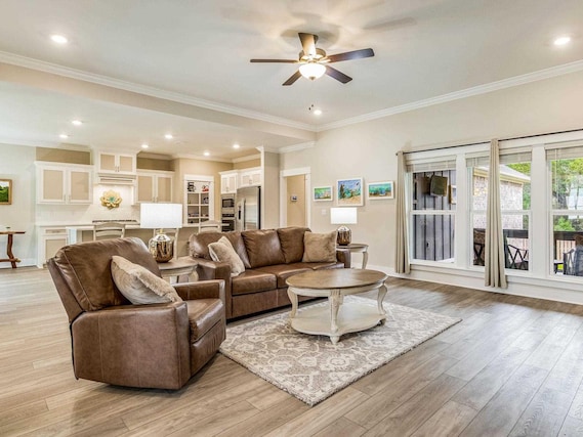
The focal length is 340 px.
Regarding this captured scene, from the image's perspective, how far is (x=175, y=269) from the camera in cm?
321

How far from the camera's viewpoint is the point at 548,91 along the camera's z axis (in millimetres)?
4224

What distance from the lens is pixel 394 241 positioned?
5.88m

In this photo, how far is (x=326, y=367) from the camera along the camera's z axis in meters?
2.49

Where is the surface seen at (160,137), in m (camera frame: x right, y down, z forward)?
(-2.66, -1.64, 6.96)

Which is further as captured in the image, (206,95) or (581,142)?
(206,95)

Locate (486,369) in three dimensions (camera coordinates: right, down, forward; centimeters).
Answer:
(144, 112, 244)

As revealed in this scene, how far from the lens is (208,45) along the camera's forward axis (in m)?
3.69

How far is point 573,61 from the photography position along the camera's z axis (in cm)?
394

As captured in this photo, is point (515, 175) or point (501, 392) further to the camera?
point (515, 175)

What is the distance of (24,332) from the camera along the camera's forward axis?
3434 mm

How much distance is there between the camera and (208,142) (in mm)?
7425

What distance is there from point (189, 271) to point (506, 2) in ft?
12.3

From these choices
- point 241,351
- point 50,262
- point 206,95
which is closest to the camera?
point 50,262

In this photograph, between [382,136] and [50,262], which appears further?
[382,136]

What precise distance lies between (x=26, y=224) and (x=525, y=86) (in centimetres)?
964

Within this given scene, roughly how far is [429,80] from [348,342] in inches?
145

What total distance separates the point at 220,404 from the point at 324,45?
3585 millimetres

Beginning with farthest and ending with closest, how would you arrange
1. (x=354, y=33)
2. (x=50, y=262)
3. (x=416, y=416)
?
(x=354, y=33) → (x=50, y=262) → (x=416, y=416)

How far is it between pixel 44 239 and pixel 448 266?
8.03 m

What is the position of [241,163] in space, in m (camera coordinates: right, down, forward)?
(-1.41, -1.57, 9.64)

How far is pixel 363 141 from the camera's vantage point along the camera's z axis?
252 inches

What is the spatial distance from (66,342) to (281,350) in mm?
2014
